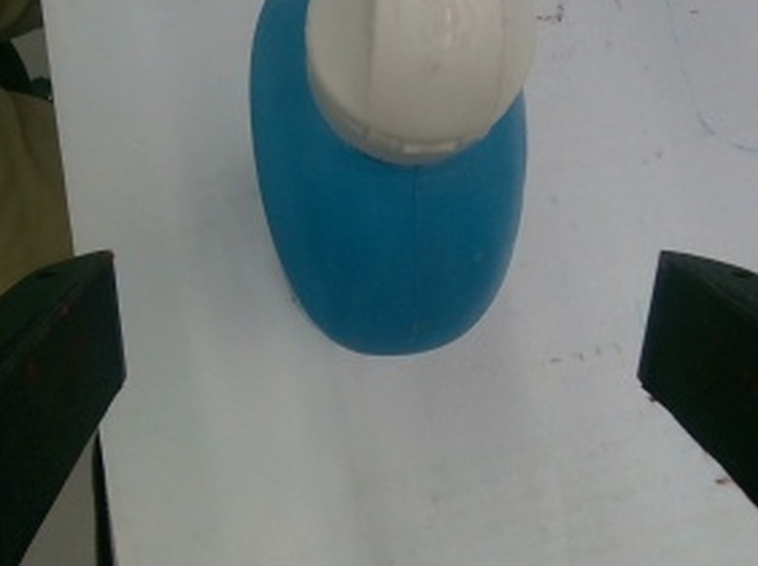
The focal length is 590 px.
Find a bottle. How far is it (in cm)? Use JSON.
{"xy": [392, 52], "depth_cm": 7.5}
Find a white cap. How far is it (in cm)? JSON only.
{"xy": [419, 17], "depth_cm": 7.4}
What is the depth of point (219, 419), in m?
0.25
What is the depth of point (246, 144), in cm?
26.8
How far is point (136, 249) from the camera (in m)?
0.26
